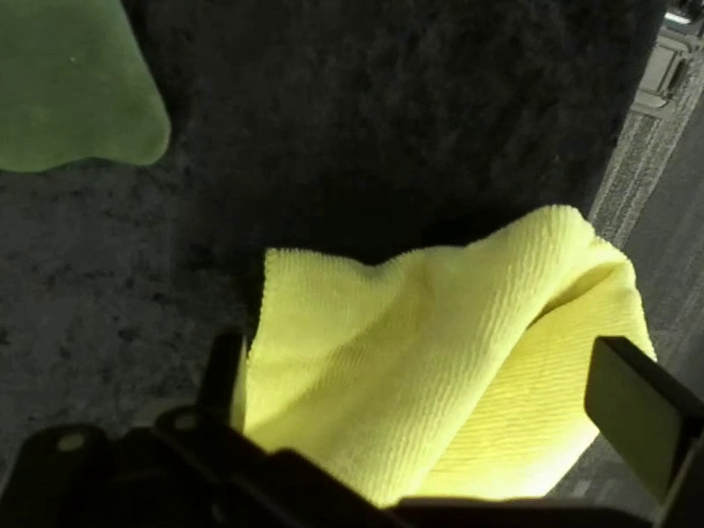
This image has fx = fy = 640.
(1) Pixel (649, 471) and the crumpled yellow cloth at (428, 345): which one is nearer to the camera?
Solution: Should be pixel (649, 471).
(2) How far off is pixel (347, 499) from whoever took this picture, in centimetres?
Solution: Roughly 8.7 centimetres from the viewpoint.
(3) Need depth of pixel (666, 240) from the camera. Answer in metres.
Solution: 1.409 metres.
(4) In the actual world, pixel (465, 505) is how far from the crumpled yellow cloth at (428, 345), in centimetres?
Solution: approx 8.9 centimetres
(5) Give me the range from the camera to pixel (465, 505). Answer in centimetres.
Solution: Its depth is about 9.7 centimetres.
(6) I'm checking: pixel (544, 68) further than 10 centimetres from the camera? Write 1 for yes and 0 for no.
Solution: 1
